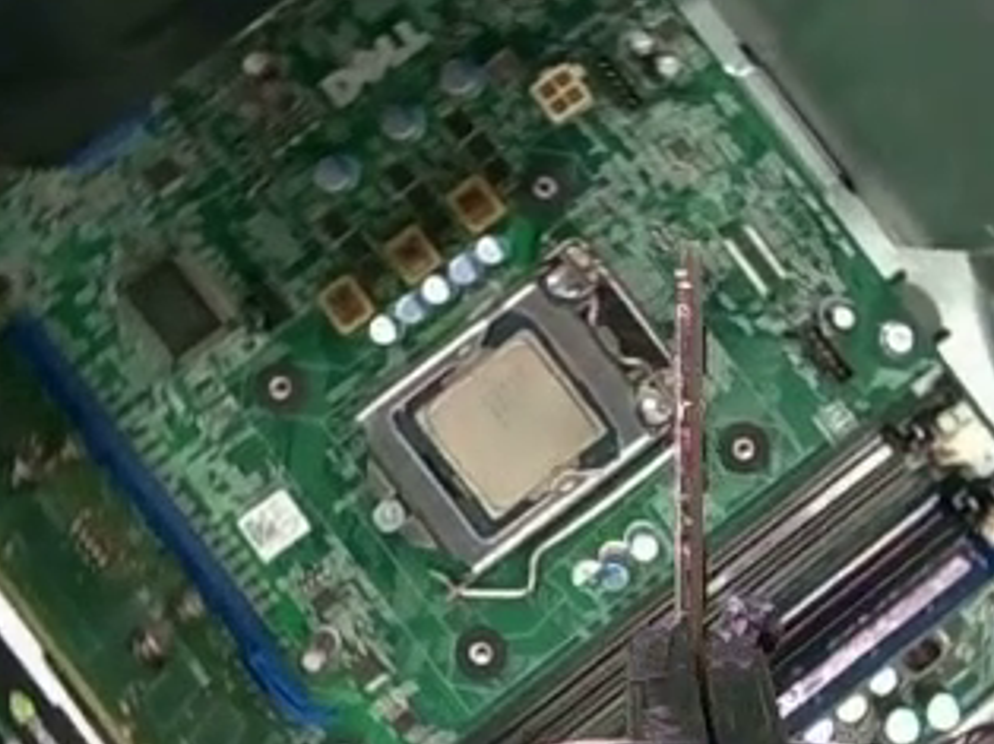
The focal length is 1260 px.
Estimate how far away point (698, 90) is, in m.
0.291
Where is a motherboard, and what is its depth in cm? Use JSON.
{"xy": [204, 473], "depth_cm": 28.3}
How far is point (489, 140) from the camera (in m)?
0.288
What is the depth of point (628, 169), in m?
0.290
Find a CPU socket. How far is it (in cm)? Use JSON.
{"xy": [508, 428], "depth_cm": 28.0}
